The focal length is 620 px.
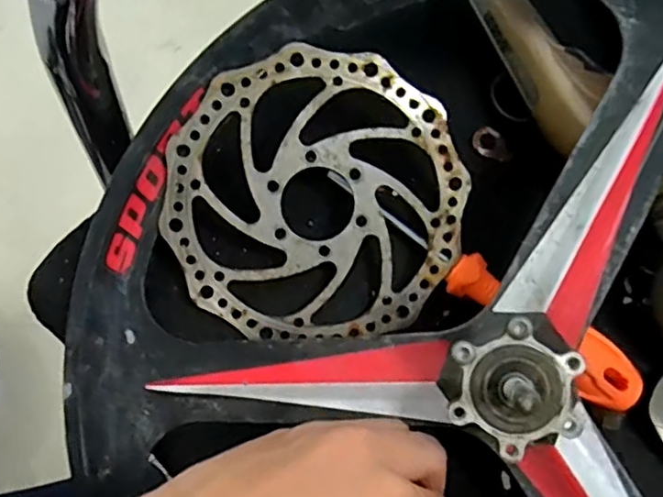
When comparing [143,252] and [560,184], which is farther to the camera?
[143,252]

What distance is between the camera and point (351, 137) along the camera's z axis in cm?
31.0

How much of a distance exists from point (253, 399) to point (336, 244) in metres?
0.09

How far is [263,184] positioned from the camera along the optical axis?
0.31m

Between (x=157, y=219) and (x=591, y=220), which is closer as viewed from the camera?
(x=591, y=220)

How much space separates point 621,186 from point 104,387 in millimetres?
260

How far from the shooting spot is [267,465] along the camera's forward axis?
22.5cm

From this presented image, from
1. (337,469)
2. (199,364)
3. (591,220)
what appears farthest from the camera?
(199,364)

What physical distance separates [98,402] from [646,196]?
27.3 cm

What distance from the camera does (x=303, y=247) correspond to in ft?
1.03

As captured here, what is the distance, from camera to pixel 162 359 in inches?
11.98

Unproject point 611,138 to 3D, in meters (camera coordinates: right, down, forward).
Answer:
(0.124, -0.049, 0.278)

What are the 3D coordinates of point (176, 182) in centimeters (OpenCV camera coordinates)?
(-7.7, -3.3, 30.4)

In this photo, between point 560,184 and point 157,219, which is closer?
point 560,184

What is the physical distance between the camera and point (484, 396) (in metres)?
0.25

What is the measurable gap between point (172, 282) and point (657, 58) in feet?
0.83

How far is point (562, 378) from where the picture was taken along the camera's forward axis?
0.24m

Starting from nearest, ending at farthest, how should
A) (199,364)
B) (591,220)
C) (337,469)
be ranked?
(337,469) < (591,220) < (199,364)

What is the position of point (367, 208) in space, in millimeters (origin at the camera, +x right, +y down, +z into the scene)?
(18, -20, 315)

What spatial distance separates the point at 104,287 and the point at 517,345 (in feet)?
0.65

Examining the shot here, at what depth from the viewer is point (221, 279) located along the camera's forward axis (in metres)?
0.31

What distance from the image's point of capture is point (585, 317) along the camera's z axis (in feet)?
0.90

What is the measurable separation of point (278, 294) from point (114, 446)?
0.11 meters
